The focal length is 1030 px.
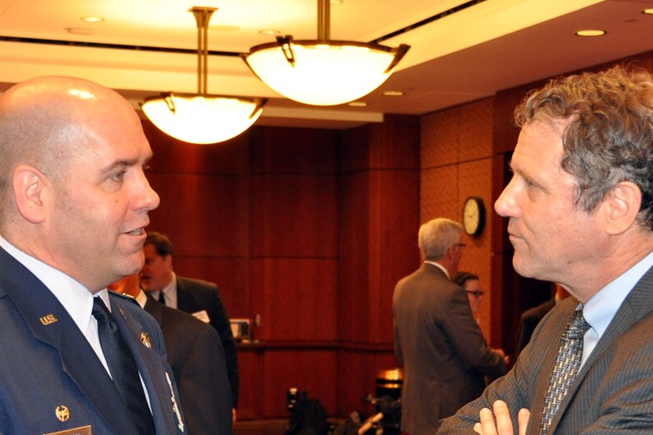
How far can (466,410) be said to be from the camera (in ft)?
7.40

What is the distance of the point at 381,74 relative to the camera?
5.59m

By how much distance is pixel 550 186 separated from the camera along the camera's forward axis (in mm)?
1893

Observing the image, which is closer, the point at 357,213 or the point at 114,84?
the point at 114,84

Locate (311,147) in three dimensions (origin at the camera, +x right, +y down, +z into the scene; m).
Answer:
(-0.16, -0.78, 11.49)

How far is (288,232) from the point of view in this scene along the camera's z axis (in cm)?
1141

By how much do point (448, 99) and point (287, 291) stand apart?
2939mm

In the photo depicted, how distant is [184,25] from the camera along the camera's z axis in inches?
323

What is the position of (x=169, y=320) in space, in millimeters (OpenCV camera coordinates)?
(-576, 377, 3762)

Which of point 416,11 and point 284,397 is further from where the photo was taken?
point 284,397

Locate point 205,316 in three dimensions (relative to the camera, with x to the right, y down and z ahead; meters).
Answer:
(-0.69, 0.57, 5.87)

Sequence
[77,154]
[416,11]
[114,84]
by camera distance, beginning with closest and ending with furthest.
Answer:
[77,154] → [416,11] → [114,84]

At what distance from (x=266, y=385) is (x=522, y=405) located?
9.08 metres

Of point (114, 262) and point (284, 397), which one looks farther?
point (284, 397)

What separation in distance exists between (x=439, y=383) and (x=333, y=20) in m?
3.17

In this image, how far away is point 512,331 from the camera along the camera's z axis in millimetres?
9114

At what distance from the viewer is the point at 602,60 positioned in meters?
7.58

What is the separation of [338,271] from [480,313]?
2.28m

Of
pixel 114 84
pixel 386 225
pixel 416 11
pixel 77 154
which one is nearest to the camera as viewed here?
pixel 77 154

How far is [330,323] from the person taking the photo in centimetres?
1139

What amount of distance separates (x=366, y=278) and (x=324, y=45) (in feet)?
18.6

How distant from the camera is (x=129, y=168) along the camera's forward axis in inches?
75.4

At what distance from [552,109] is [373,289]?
29.0 feet
